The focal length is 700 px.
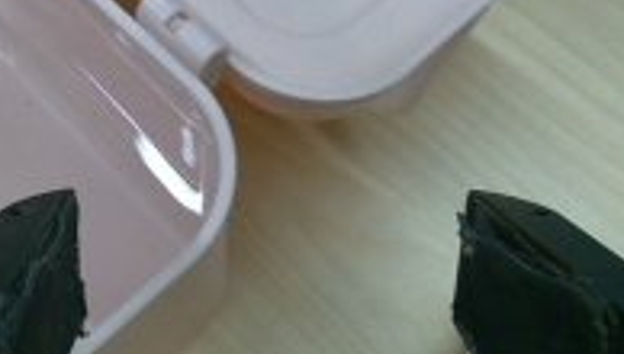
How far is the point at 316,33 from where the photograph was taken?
0.170 metres

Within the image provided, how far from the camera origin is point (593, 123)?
28.7cm

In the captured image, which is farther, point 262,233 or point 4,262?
point 262,233

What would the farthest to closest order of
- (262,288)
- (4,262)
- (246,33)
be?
1. (262,288)
2. (246,33)
3. (4,262)

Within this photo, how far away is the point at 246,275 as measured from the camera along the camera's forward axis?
25.5cm

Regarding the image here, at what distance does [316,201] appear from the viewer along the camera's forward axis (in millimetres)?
267

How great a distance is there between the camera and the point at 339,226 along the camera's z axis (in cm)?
26.5

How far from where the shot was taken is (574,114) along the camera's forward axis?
0.945ft

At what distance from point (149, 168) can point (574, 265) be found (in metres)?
0.200

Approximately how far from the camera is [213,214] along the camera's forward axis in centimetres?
13.0

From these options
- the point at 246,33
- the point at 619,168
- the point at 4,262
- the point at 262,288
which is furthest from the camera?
the point at 619,168

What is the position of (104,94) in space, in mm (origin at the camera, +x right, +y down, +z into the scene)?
(-81, -32, 265)

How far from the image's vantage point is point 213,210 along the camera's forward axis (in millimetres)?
130

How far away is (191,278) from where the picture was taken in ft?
0.440

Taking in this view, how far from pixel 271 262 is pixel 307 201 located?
2.7 cm

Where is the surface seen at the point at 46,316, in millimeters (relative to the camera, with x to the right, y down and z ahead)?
(-31, 17, 79)

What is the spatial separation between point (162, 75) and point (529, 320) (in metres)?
0.089

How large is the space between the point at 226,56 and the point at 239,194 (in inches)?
5.00

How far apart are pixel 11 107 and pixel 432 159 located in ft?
0.544

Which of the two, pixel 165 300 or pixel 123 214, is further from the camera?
pixel 123 214

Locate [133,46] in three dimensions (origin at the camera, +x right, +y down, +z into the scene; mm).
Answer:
(-38, -28, 145)

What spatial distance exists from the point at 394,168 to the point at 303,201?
37 millimetres

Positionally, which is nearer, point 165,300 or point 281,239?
point 165,300
